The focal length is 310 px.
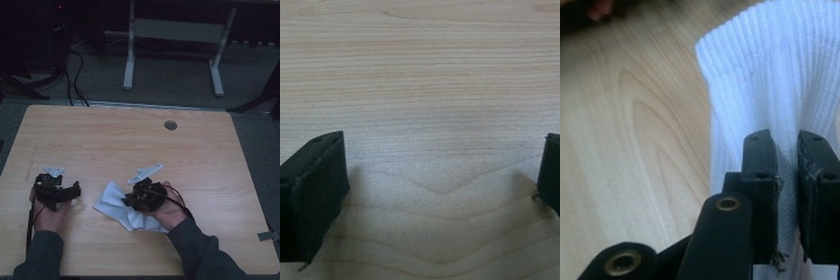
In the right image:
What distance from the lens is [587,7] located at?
0.229 meters

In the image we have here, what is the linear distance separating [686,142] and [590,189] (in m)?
0.061

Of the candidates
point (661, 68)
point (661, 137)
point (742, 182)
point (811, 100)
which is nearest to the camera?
point (742, 182)

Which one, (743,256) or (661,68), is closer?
(743,256)

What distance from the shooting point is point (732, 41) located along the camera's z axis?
0.384 feet

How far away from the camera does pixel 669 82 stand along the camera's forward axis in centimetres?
20.7

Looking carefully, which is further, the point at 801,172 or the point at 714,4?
the point at 714,4

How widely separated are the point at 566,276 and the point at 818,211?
15.1 cm

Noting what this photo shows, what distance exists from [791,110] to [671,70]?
0.424ft

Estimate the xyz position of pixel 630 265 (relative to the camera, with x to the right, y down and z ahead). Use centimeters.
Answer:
(-1.3, 2.4, 6.2)

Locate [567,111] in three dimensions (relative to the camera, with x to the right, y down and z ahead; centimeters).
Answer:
(-8.5, -1.9, 21.9)

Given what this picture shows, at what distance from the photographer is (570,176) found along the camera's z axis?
0.198 m

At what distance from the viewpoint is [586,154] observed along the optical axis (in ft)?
0.661

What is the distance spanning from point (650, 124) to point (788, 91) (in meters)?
0.116

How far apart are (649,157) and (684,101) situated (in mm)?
41

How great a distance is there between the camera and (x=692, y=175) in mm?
177

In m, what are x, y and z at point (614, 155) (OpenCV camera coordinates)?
(-0.050, 0.009, 0.196)

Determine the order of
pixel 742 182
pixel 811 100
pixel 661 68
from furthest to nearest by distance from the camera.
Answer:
pixel 661 68 > pixel 811 100 > pixel 742 182

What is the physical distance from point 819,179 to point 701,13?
0.611 feet

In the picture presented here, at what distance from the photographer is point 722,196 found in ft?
0.242

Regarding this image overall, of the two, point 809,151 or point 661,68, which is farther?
point 661,68

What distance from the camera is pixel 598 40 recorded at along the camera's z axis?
0.240 meters

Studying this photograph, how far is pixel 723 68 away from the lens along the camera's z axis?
0.121 metres
